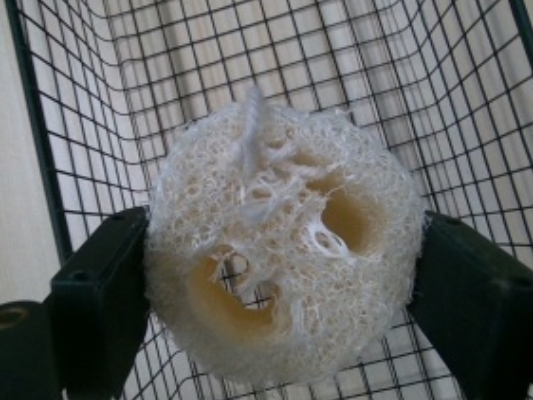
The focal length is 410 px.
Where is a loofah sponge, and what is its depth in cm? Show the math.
Location: (285, 234)
Endpoints: (239, 379), (321, 115)
Span in the image = √((321 - 239)² + (379 - 115)²) = 276 px
Actual span ≈ 5.6 cm
Depth = focal length · actual span / span in the image = 410 · 5.6 / 276 = 8.3 cm
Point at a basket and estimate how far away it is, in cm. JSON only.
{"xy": [404, 52], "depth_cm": 19.5}
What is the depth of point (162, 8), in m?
0.209
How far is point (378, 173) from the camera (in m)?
0.083
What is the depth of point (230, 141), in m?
0.083
